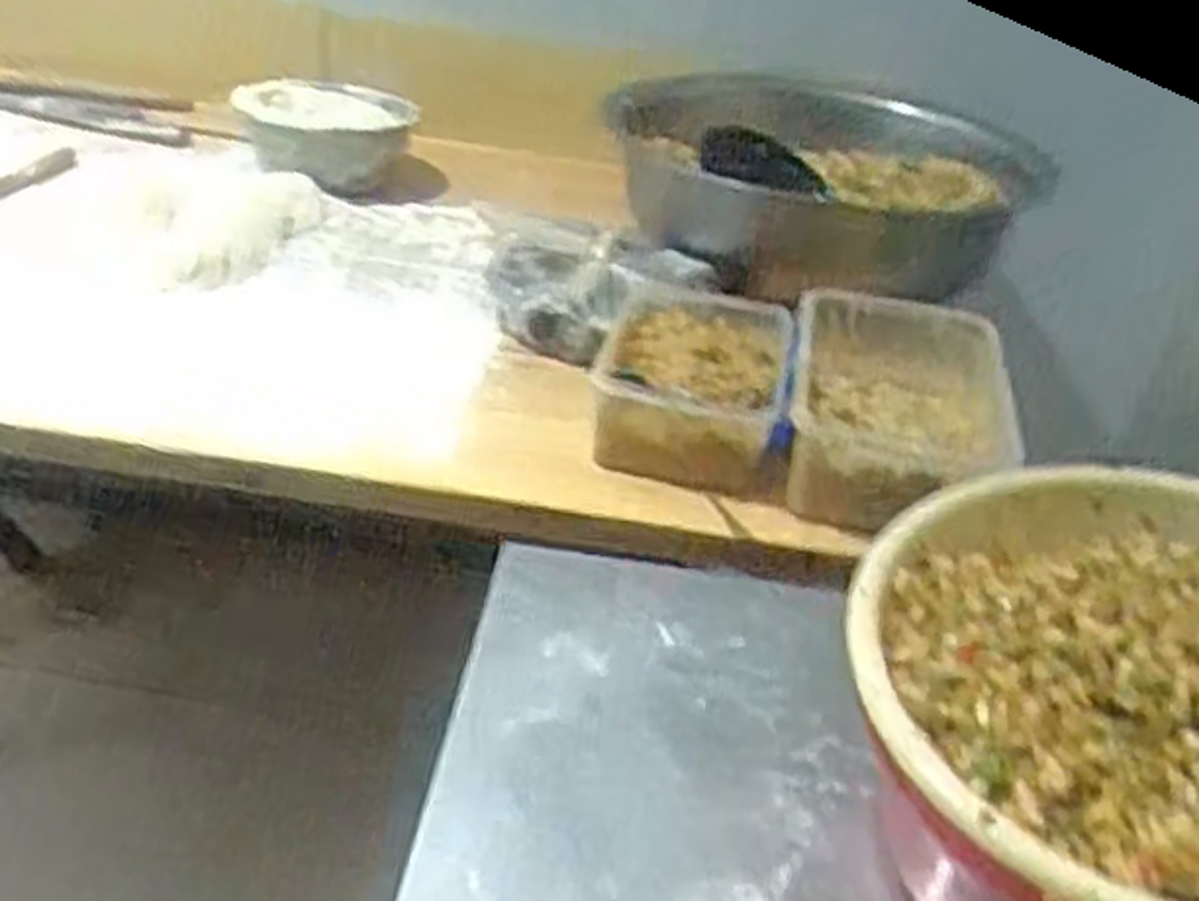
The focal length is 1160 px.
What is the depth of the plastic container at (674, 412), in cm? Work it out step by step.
Endpoints: (591, 371), (784, 408)
Real size ≈ 17.3 cm
Apparent size = sqrt((784 - 591)^2 + (408 - 371)^2) = 197 px
Depth = focal length * real size / apparent size = 1160 * 17.3 / 197 = 101.9 cm
